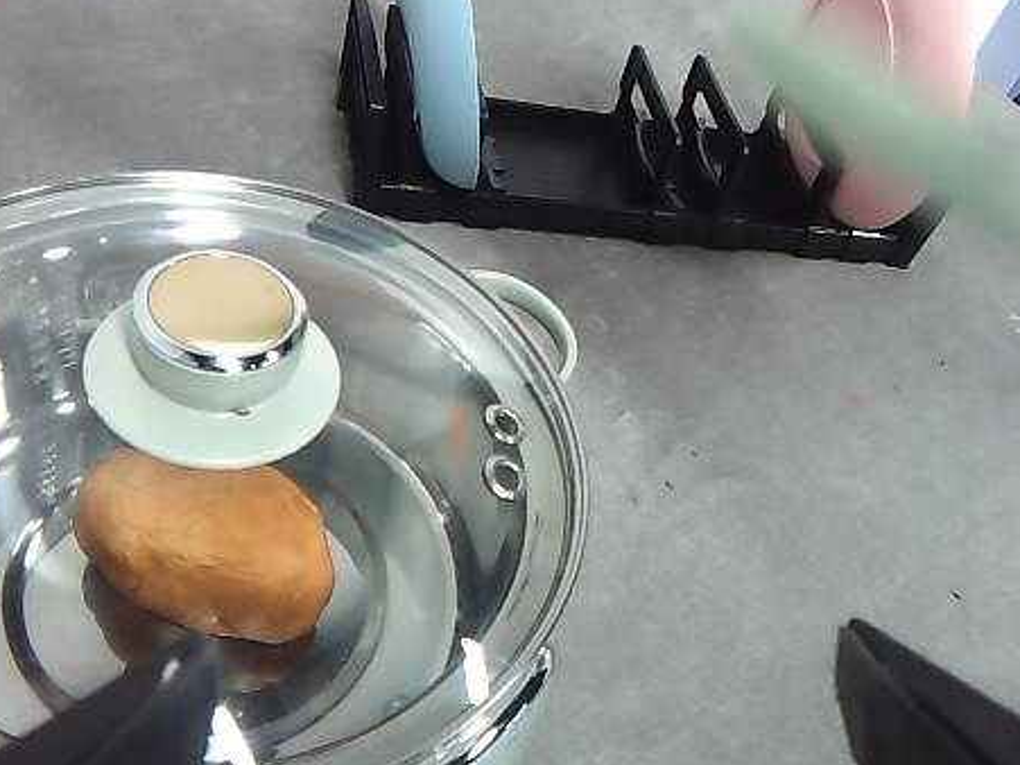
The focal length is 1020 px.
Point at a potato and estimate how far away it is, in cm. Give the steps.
Location: (220, 553)
Endpoints: (75, 531), (331, 562)
Size in pixels = sqrt((331 - 75)**2 + (562 - 531)**2) = 258 px
Real size ~ 8.7 cm
Distance from the camera = focal length * real size / size in pixels = 1020 * 8.7 / 258 = 34.4 cm
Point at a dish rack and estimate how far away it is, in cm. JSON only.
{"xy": [636, 170], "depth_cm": 70.7}
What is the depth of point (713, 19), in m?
0.941
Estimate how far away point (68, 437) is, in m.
0.401
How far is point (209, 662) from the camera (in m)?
0.122
